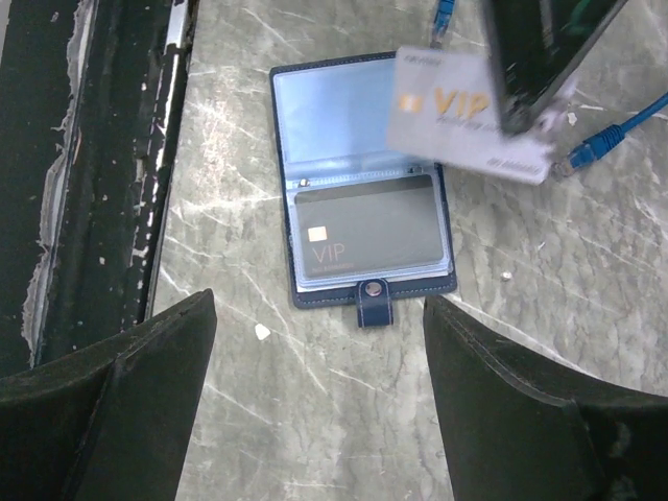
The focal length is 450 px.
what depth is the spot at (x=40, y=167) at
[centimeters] roughly 29.4 cm
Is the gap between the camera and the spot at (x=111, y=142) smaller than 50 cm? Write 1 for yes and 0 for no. 1
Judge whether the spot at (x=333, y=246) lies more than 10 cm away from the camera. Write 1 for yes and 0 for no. 1
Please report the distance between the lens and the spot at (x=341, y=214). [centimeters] roughly 28.1 cm
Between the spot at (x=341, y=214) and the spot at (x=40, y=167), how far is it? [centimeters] roughly 20.0 cm
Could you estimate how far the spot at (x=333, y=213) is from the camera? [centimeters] roughly 28.1 cm
